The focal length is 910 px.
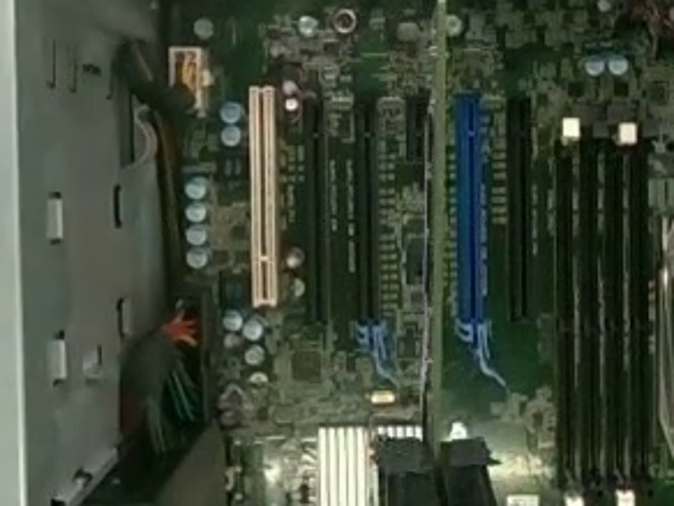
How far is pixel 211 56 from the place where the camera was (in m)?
0.36

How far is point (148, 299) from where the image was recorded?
34.7cm

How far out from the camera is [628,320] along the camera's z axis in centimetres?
36.6

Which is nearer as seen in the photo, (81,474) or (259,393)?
(81,474)

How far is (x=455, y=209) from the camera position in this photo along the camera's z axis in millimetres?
365

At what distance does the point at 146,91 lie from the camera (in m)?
0.31

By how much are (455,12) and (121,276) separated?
16.6cm

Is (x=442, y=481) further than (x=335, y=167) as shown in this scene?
No

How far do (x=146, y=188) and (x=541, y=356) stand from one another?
0.17 meters

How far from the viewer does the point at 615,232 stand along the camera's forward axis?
1.190ft

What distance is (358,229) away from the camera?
368 mm

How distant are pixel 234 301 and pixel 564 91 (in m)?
0.16

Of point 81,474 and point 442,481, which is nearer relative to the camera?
point 442,481

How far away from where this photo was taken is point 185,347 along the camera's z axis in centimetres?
35.0

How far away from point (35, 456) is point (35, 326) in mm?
33

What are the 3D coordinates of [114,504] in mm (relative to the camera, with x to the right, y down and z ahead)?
(-62, 70, 265)

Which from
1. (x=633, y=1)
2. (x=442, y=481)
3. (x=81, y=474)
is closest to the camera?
(x=442, y=481)

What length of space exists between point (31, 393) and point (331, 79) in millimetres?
181

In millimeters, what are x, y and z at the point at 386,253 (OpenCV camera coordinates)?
(20, 0, 370)

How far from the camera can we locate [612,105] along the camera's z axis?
0.35m

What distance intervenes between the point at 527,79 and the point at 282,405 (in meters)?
0.17

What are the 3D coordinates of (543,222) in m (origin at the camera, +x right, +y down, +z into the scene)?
(0.084, -0.012, 0.365)

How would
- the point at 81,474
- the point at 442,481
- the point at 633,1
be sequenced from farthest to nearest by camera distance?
1. the point at 633,1
2. the point at 81,474
3. the point at 442,481
